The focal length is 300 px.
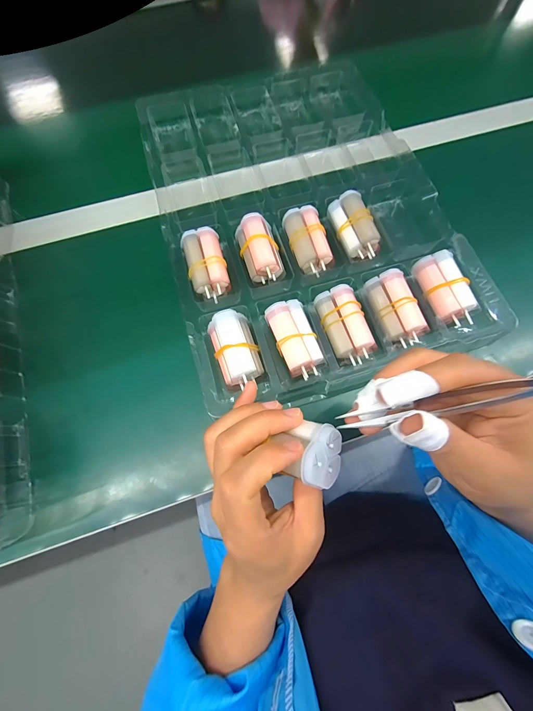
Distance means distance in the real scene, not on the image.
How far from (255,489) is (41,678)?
40.40 inches

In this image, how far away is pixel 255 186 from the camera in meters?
0.363

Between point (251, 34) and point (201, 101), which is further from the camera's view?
point (251, 34)

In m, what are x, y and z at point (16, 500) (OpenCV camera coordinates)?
(-0.201, 0.117, 0.240)

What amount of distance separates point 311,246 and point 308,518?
0.230 meters

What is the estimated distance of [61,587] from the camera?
2.497ft

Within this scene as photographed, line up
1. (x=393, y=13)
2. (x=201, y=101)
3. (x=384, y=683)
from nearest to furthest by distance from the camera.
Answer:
(x=384, y=683), (x=201, y=101), (x=393, y=13)

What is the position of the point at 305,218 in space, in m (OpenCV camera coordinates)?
(0.039, -0.136, 0.296)

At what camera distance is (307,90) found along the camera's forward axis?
1.266 ft

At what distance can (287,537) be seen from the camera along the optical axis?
0.176 metres

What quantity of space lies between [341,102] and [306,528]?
1.647 feet

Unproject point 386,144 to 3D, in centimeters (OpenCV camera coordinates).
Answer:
(14.3, -25.2, 35.6)

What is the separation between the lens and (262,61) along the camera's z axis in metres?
1.291

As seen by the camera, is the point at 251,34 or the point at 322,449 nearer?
the point at 322,449

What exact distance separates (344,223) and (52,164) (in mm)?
2391

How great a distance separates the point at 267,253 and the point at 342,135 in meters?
0.233

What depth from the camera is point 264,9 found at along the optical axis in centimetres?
114.2

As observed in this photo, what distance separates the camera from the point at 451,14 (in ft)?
3.903

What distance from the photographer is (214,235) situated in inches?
11.54

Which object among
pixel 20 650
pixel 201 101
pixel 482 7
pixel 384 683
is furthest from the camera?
pixel 482 7

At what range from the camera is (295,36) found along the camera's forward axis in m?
1.220

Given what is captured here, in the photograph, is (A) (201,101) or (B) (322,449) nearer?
(B) (322,449)

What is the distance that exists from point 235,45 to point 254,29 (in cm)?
9.4
